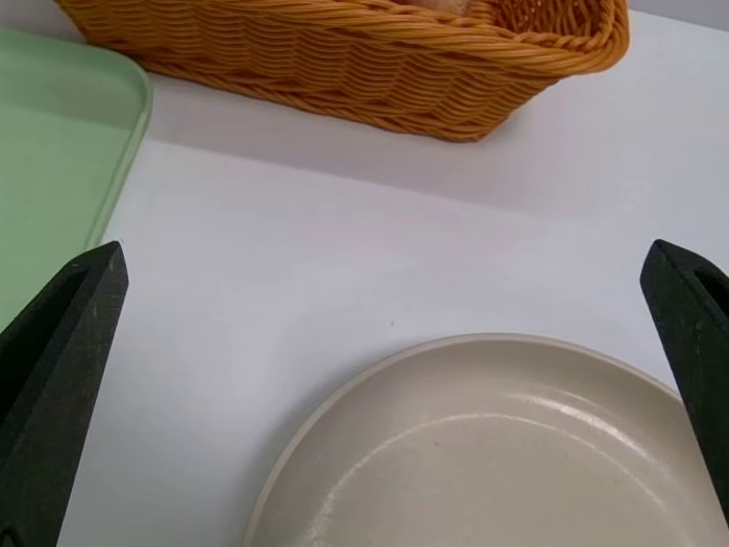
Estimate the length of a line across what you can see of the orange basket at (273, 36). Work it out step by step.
True size ≈ 26.5 cm
Edges: (77, 26), (627, 26)
Apparent size = 627 - 77 = 550 px
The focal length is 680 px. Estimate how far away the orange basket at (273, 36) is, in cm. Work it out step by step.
Depth = focal length * true size / apparent size = 680 * 26.5 / 550 = 32.8 cm
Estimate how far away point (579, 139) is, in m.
0.396
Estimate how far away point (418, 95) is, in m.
0.338
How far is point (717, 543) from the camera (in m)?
0.260
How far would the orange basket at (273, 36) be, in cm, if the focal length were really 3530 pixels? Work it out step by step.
Depth = focal length * true size / apparent size = 3530 * 26.5 / 550 = 170.1 cm
